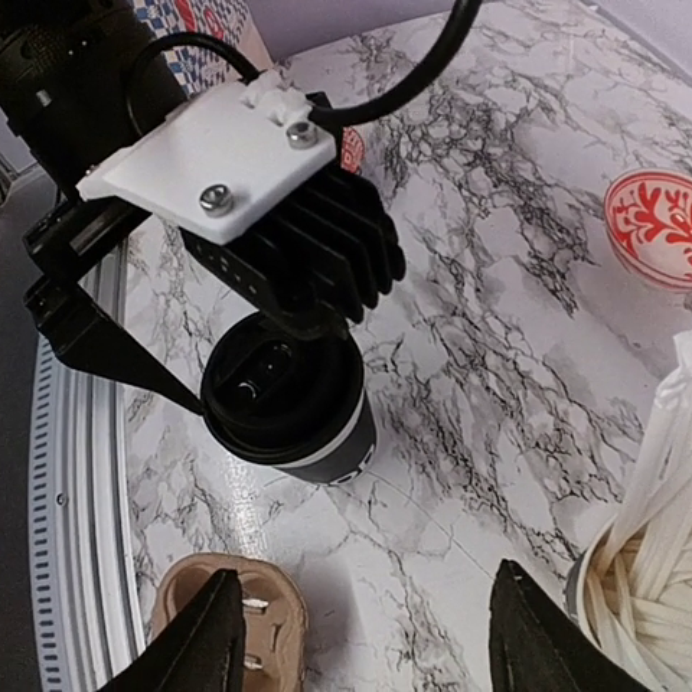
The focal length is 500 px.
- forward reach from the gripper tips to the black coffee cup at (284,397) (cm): 13.9
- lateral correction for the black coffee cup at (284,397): left
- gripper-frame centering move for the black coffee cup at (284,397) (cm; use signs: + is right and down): -3.7, 3.9
